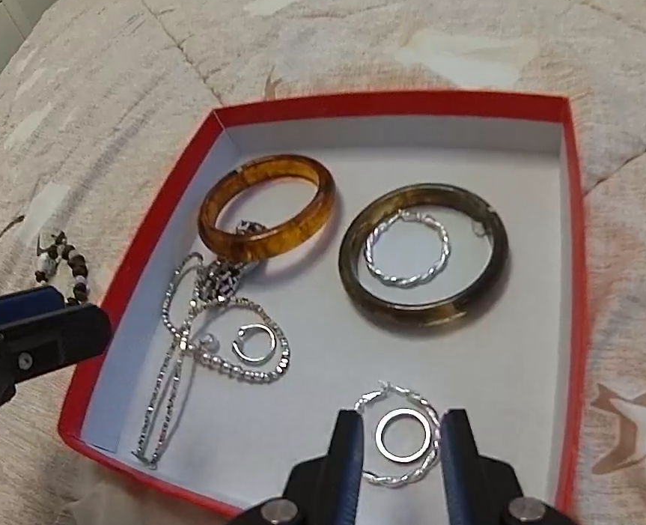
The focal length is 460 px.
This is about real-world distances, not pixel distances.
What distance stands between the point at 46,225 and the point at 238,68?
201 millimetres

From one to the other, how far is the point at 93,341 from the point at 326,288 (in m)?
0.107

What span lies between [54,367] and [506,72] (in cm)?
28.0

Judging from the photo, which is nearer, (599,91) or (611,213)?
(611,213)

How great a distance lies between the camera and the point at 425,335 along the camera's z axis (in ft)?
0.602

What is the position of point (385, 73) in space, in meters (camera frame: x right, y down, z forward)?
(0.036, -0.123, 0.279)

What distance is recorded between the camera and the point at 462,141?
0.750 ft

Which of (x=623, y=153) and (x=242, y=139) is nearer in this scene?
(x=623, y=153)

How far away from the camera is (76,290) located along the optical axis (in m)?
0.257

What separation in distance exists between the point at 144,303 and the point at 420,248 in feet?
0.465

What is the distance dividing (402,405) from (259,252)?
0.098 metres

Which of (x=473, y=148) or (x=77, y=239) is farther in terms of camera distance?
(x=77, y=239)

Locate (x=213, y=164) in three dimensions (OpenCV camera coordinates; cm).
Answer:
(-6.7, -5.9, 27.0)

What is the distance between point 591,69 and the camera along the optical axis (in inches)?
9.35

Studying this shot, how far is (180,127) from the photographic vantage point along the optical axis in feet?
1.087

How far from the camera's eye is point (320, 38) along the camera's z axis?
357 mm

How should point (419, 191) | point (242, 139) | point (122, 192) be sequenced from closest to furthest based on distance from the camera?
point (419, 191) → point (242, 139) → point (122, 192)

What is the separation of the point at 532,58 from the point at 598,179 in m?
0.112

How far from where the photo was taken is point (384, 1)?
38.4cm

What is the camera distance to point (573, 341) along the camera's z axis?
13.9 centimetres

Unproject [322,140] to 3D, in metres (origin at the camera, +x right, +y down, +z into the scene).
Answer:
(-0.002, -0.070, 0.260)

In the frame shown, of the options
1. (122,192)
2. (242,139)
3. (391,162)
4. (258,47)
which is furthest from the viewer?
(258,47)

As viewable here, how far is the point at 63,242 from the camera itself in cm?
30.0
